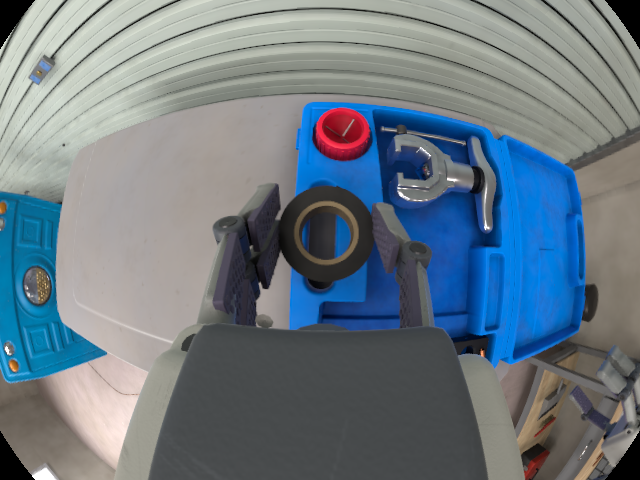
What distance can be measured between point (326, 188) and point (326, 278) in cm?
5.8

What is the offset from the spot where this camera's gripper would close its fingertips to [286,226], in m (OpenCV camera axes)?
(-0.025, -0.001, 0.010)

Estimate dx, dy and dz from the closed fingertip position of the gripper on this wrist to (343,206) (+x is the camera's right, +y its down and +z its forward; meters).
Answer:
(0.012, -0.014, 0.010)

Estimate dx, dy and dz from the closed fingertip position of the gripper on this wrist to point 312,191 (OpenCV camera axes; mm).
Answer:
(-8, -24, 12)

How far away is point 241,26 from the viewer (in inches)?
10.39

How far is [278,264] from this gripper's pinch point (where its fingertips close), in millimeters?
119

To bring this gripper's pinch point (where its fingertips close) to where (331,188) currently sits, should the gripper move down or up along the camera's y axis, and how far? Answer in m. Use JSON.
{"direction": "up", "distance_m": 0.026}

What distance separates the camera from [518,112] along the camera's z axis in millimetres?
377

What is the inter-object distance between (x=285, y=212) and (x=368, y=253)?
0.06m

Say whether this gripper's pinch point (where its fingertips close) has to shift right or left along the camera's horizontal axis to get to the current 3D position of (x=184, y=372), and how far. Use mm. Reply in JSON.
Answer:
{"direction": "left", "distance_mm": 18}

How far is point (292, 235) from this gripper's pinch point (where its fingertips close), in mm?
23

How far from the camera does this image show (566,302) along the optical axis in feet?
0.68

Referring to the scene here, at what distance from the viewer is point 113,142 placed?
0.27 metres

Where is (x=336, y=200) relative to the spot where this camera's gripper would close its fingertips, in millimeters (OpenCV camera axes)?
(7, -18, 11)

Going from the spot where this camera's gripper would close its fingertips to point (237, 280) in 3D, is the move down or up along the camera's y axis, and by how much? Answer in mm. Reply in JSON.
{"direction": "down", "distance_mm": 22}

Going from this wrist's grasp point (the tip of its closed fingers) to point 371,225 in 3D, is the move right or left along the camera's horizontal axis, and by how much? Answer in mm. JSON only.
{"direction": "right", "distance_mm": 29}

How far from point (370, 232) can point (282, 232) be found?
0.184 feet

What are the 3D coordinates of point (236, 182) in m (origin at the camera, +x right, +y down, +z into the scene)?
(-0.099, -0.068, 0.248)

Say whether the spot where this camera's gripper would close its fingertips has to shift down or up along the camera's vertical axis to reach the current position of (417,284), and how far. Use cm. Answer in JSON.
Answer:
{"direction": "down", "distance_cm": 2.5}

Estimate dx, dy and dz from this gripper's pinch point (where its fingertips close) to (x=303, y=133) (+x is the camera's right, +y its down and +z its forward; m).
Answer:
(-0.021, -0.102, 0.081)
